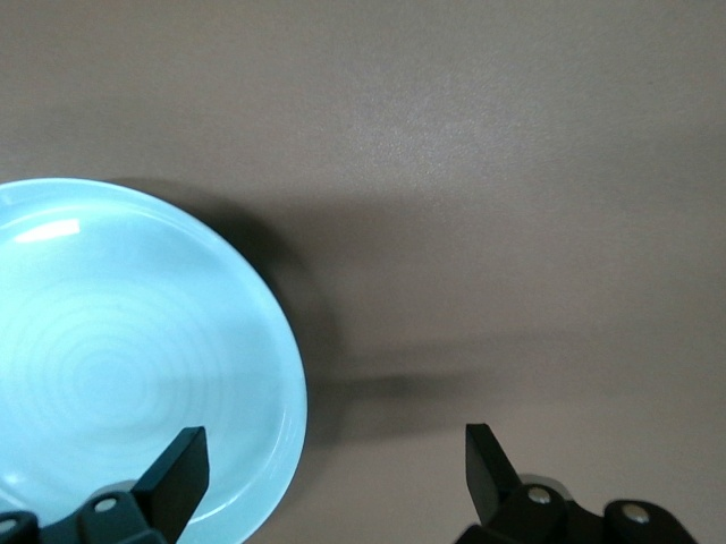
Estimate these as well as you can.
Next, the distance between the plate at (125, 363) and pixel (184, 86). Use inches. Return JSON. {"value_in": 4.8}
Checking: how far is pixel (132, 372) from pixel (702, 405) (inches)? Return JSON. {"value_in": 10.4}
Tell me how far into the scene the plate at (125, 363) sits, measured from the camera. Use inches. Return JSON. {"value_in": 7.7}
